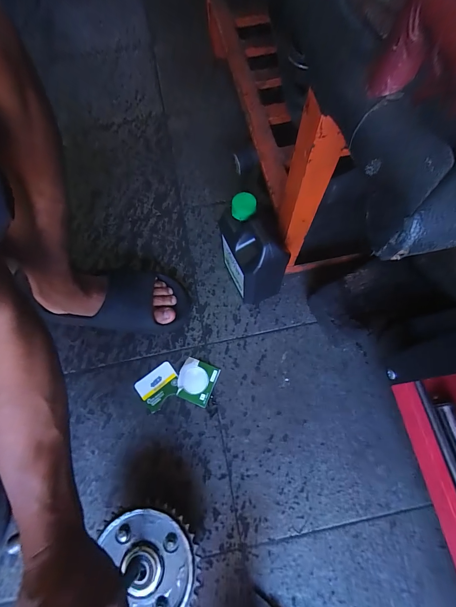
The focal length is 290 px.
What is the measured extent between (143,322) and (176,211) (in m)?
0.255

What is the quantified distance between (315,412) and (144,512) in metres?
0.283

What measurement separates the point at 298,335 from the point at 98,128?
70.8 centimetres

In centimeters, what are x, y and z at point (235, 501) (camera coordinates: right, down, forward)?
(1.1, 29.5, 42.7)

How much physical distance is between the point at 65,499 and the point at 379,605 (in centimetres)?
42.3

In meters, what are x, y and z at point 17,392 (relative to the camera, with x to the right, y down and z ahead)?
(-0.203, 0.086, 0.277)

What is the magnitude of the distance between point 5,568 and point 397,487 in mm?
572

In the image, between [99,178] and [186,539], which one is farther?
[99,178]

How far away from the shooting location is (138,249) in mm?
586

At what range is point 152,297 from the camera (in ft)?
1.673

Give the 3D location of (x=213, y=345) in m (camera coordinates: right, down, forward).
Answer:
(-0.026, 0.075, 0.512)

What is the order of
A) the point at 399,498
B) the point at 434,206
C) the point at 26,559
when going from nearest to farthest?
the point at 434,206 < the point at 26,559 < the point at 399,498

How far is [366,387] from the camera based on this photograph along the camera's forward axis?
1.553ft

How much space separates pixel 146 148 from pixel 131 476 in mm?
670

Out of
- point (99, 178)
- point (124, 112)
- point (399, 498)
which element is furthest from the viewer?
point (124, 112)

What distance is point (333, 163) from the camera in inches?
11.07

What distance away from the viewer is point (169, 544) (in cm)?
36.4

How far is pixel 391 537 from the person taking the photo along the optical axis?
40.2cm

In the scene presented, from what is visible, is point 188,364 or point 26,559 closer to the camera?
point 26,559

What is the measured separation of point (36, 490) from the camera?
0.898 ft

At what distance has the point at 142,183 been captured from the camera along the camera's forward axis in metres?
0.654

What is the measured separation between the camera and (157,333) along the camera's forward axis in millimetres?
515

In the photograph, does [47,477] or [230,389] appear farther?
[230,389]
